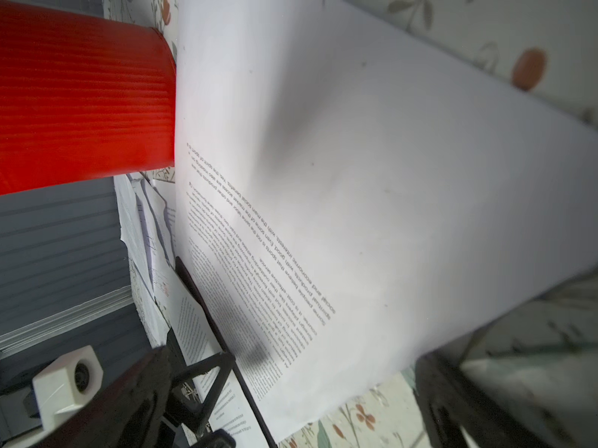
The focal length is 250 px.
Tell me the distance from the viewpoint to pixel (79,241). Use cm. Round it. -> Somewhere near 58 cm.
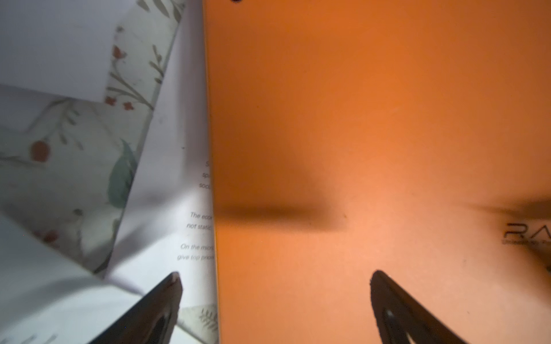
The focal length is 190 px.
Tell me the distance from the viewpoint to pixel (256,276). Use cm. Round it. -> Somewhere near 12 cm.
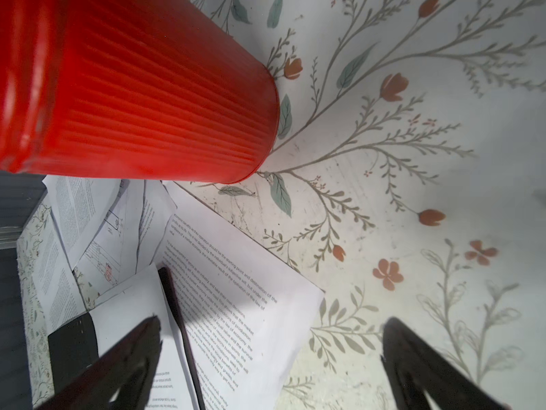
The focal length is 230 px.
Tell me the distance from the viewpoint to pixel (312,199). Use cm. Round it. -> Somewhere near 17 cm.
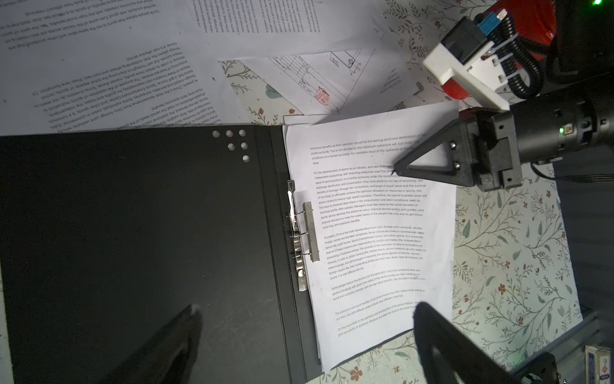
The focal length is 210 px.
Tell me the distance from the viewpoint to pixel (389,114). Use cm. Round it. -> Somewhere near 30 cm.
